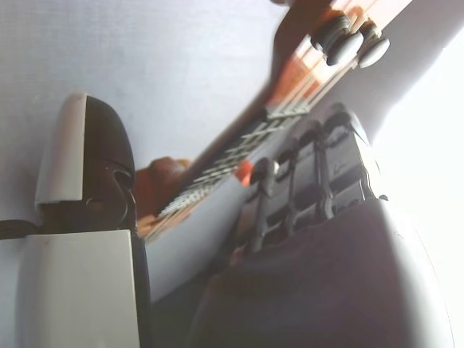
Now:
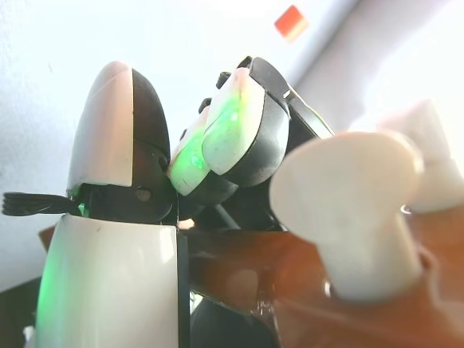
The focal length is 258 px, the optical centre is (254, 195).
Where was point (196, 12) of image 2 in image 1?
[189, 90]
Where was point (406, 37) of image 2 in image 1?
[401, 81]
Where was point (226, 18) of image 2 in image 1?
[220, 91]
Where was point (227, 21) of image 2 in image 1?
[221, 94]
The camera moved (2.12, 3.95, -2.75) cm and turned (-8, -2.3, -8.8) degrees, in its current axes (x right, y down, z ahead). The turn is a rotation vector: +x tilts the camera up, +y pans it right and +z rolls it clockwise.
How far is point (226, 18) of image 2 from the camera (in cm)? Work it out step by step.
In image 1: (220, 91)
Lens distortion: small
With the camera's turn undone = (220, 91) rotated by (8, 2.3, 8.8) degrees = (249, 43)
Parallax in y = 43 - 18 = 25 px
Pixels from centre = 43 - 195 = -152 px
Depth = (focal length * move down - pixels from centre * move ahead) / parallax = (258 * 3.95 - (-152) * (-2.75)) / 25 = (1019.1 - 418) / 25 = 601.1 / 25 = 24.0 cm
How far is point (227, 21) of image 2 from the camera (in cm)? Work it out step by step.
In image 1: (221, 94)
Lens distortion: small
With the camera's turn undone = (221, 94) rotated by (8, 2.3, 8.8) degrees = (249, 47)
Parallax in y = 47 - 21 = 26 px
Pixels from centre = 47 - 195 = -148 px
Depth = (focal length * move down - pixels from centre * move ahead) / parallax = (258 * 3.95 - (-148) * (-2.75)) / 26 = (1019.1 - 407) / 26 = 612.1 / 26 = 23.5 cm
